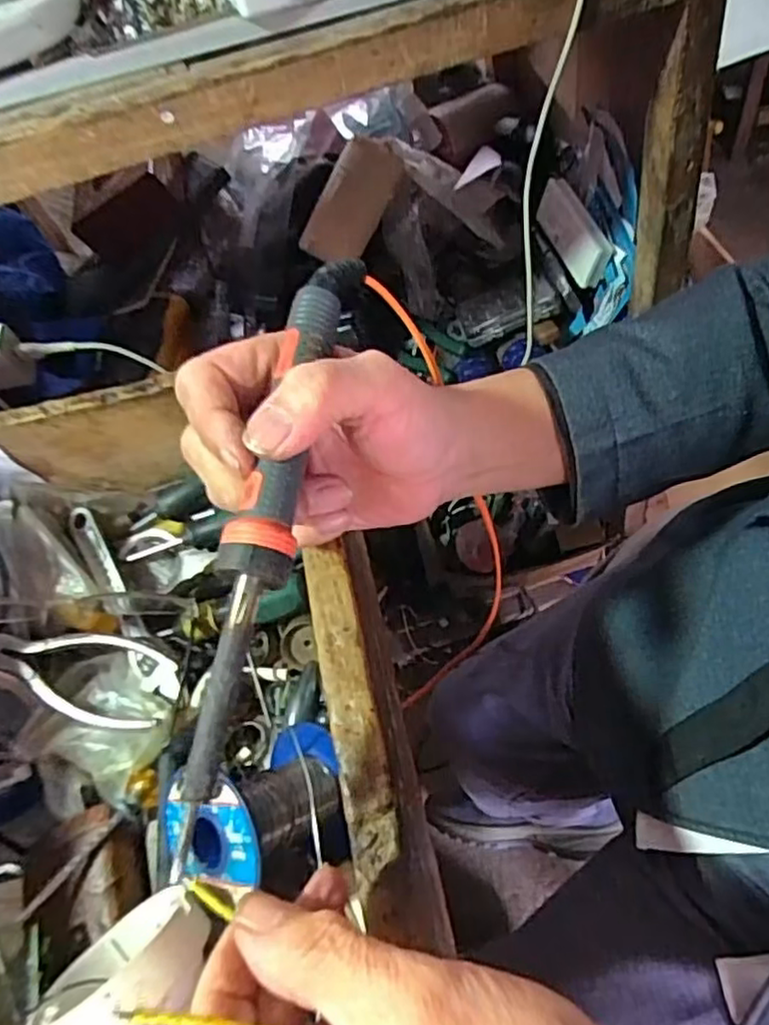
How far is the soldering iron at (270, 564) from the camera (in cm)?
25.1
